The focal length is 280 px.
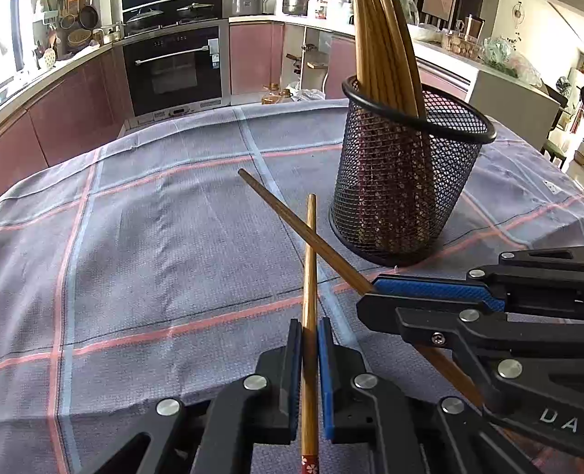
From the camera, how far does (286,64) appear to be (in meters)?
1.806

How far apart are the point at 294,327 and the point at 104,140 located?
6.454 feet

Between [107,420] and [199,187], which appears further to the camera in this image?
[199,187]

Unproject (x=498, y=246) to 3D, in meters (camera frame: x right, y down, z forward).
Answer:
(0.165, 0.005, 0.183)

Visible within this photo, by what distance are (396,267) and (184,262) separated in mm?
134

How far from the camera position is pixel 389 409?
6.3 cm

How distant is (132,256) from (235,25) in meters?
2.288

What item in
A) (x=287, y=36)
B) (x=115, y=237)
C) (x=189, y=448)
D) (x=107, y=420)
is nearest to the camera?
(x=189, y=448)

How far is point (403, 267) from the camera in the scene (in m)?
0.173

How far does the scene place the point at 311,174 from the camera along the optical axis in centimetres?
23.9

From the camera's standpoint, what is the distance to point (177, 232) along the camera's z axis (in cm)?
18.6

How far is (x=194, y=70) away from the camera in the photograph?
1889mm

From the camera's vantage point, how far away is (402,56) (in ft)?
0.480

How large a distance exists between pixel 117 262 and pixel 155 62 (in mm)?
2280

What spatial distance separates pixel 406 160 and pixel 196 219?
0.143 metres

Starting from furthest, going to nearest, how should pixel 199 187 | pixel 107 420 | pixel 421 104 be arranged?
pixel 199 187, pixel 421 104, pixel 107 420

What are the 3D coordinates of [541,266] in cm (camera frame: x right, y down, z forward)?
(11.4, 1.1, 9.1)

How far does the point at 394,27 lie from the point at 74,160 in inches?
14.04

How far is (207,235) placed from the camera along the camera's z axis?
18.5 centimetres

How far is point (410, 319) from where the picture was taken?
0.094 meters

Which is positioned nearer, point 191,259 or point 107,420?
point 107,420

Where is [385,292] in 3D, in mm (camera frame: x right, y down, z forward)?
(39, 23, 111)

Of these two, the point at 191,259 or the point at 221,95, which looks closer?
the point at 191,259
